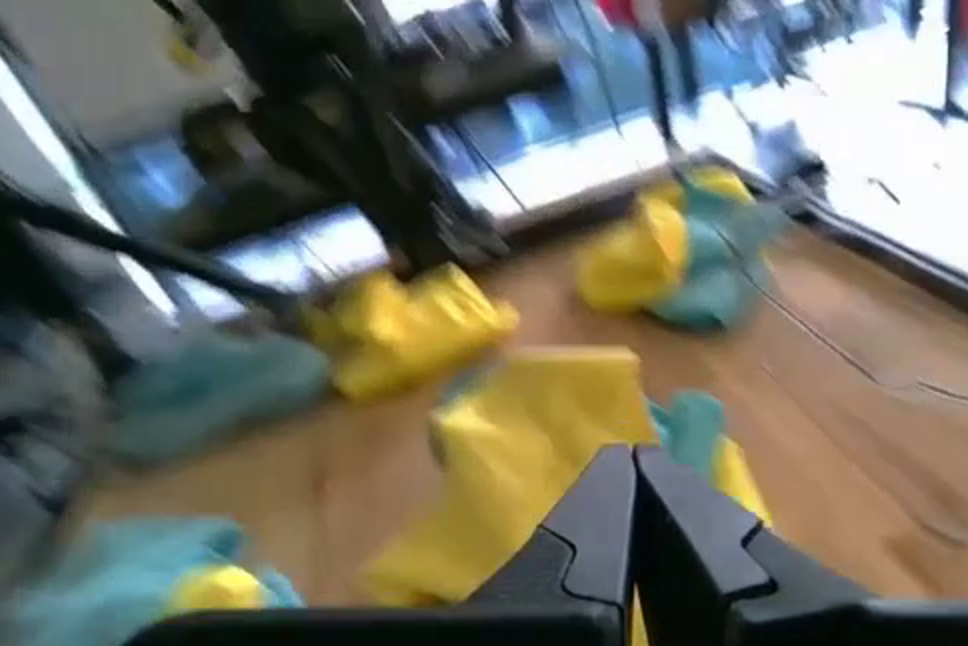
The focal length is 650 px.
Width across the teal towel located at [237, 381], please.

9.0 cm

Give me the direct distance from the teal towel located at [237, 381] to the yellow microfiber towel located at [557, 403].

33.9 cm

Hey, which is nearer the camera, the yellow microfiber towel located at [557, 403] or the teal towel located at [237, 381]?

the yellow microfiber towel

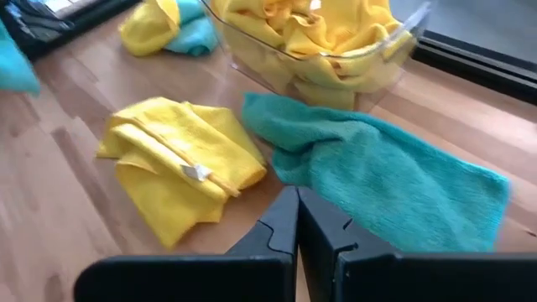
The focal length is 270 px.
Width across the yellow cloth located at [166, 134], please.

14.1 cm

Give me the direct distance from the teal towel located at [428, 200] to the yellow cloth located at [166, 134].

27.1 cm

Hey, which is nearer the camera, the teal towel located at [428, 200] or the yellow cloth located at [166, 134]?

the teal towel

